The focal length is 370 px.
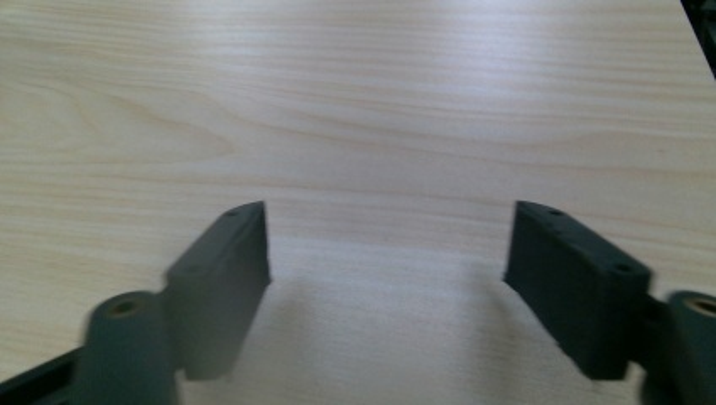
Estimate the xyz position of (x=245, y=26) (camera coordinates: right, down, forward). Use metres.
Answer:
(-0.056, -0.089, 0.185)

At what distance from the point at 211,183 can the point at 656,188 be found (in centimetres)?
16.7

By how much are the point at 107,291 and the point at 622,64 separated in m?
0.23

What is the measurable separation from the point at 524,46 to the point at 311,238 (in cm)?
13.6

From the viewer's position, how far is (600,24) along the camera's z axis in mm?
178

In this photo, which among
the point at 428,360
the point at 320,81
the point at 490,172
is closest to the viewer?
the point at 428,360

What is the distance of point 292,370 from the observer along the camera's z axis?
0.11 m

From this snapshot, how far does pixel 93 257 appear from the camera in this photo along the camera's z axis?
12.5 centimetres

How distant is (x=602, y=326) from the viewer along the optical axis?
0.07 metres

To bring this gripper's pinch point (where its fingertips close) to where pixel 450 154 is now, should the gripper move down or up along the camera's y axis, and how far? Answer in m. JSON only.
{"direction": "up", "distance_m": 0.025}

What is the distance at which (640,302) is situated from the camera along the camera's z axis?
6.5 cm

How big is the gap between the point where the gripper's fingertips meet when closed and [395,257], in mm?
18

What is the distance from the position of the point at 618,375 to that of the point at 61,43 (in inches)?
9.98

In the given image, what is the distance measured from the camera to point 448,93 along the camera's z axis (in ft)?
0.52

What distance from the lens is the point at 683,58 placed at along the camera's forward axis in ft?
0.55

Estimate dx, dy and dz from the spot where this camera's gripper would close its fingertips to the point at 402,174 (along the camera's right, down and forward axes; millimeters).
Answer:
(9, -17, 28)

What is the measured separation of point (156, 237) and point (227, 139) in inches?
1.84

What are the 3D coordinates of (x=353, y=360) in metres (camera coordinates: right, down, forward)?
(-0.001, 0.047, 0.110)

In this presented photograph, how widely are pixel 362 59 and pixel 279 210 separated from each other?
84 millimetres

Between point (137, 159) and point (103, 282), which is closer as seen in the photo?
point (103, 282)

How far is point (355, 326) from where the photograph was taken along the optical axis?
0.373ft

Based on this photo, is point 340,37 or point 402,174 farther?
point 340,37

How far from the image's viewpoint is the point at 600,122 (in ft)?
0.49

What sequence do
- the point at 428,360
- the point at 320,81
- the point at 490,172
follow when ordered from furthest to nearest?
the point at 320,81
the point at 490,172
the point at 428,360

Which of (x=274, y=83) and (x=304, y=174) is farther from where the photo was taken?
(x=274, y=83)

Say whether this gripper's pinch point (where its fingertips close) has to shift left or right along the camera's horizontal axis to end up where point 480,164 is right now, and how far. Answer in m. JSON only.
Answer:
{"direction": "right", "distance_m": 0.039}

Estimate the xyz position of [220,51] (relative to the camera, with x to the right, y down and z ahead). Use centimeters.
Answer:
(-6.6, -7.2, 17.5)
